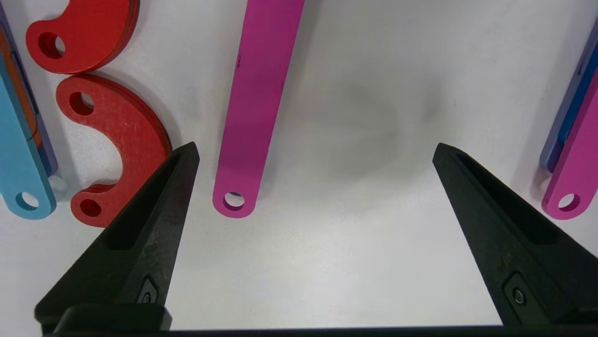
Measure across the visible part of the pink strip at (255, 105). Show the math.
Physical size ≈ 2.0 cm
Edge pixels: (229, 99), (278, 111)
Apparent size = √((278 - 229)² + (111 - 99)²) = 50 px
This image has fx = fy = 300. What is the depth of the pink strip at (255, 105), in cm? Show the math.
Distance = focal length × physical size / apparent size = 300 × 2.0 / 50 = 12.0 cm
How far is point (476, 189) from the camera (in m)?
0.09
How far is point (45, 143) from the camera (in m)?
0.13
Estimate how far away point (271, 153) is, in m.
0.14
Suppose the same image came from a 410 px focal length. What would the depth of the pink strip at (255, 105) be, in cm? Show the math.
Distance = focal length × physical size / apparent size = 410 × 2.0 / 50 = 16.4 cm
